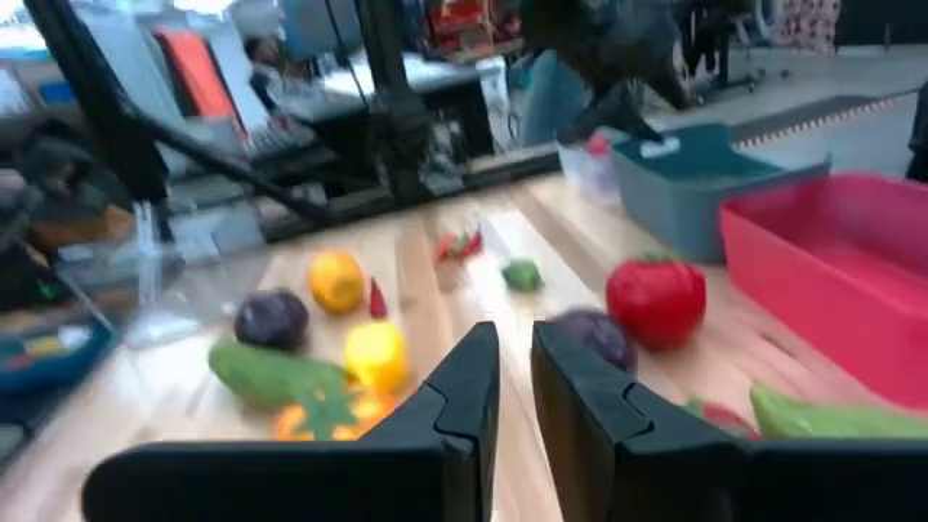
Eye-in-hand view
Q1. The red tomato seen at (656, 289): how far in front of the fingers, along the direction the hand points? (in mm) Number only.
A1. 189

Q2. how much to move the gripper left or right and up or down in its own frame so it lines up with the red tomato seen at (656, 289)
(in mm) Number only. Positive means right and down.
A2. (111, 69)

